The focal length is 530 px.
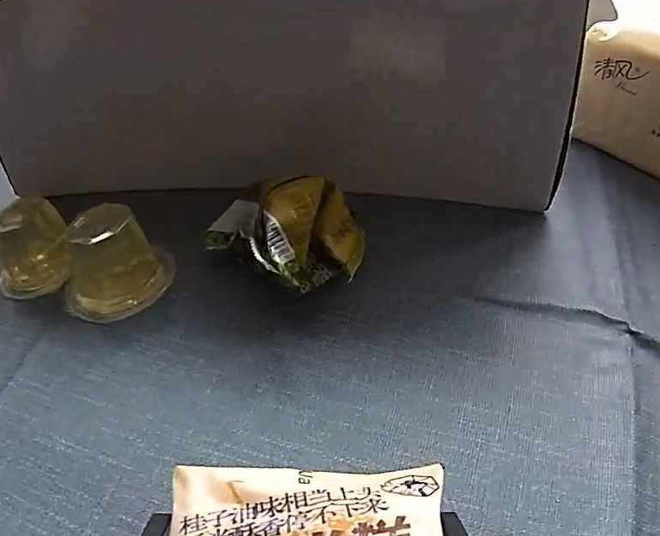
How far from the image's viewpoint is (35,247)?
0.199m

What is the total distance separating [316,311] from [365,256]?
0.117 ft

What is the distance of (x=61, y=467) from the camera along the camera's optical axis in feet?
0.454

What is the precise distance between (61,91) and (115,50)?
0.038m

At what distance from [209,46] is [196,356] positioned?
0.424ft

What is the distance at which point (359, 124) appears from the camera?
0.222 meters

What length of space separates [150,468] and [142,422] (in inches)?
0.68

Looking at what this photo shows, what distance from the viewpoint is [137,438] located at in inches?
5.77

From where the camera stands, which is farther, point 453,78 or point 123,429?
point 453,78

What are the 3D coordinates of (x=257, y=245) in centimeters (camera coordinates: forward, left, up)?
(17.3, 2.4, 0.8)

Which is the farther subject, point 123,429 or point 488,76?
point 488,76

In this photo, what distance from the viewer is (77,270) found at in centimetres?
18.7

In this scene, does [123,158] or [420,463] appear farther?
[123,158]

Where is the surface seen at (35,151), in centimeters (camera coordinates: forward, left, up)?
(24.8, 15.4, 7.1)

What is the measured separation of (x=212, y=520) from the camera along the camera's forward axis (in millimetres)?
96

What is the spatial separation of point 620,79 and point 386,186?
158 millimetres

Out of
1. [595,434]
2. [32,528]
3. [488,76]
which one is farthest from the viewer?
[488,76]

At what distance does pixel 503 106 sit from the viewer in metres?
0.204

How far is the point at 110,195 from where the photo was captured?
26.0 centimetres

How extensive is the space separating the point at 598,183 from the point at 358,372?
187 millimetres

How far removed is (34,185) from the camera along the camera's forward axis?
26.4 cm

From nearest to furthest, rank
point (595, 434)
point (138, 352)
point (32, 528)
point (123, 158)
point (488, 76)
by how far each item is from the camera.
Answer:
point (32, 528)
point (595, 434)
point (138, 352)
point (488, 76)
point (123, 158)

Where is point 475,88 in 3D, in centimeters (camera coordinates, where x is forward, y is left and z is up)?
(20.1, -5.9, 7.5)
